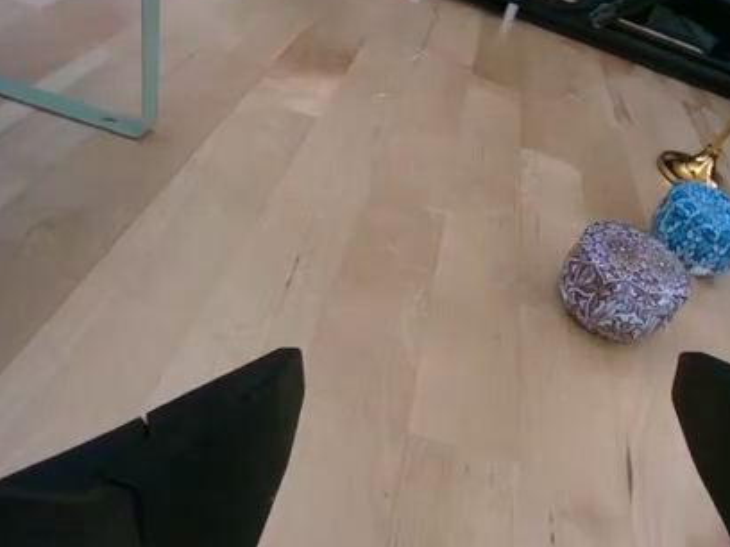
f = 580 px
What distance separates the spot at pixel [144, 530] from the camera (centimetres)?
about 6.4 cm
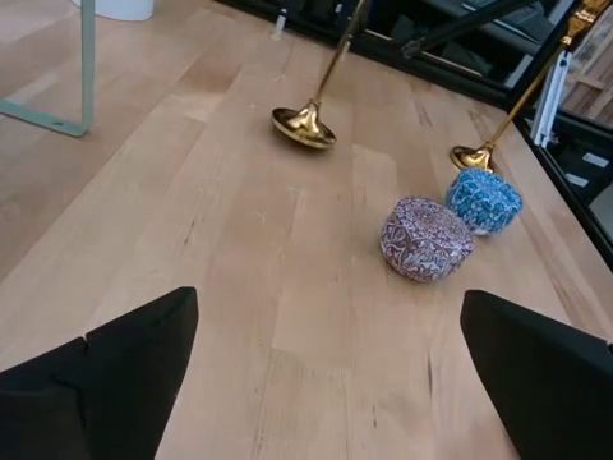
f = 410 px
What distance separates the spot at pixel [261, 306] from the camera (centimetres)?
about 24.8 cm
